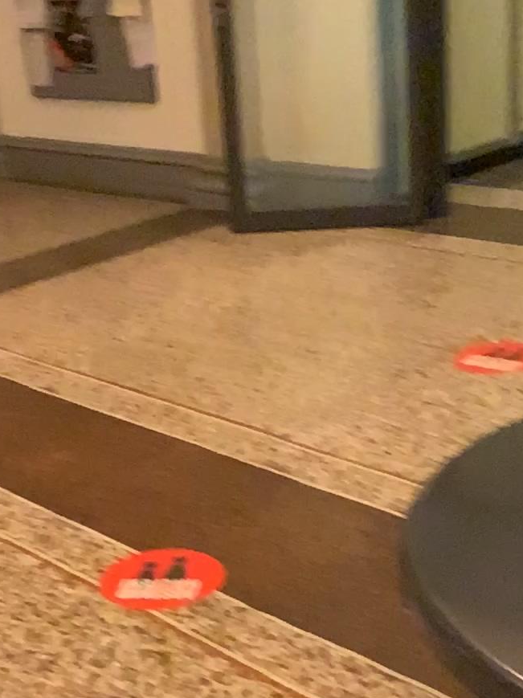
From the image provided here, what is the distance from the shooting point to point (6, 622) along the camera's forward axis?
111 inches

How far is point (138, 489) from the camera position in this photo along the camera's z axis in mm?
3460

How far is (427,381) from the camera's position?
4.10m

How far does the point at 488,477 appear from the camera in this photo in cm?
232

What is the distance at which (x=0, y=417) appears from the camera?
4106 mm

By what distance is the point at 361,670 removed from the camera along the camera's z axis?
2537mm

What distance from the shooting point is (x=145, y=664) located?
8.59 ft

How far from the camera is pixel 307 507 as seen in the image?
3.27 m
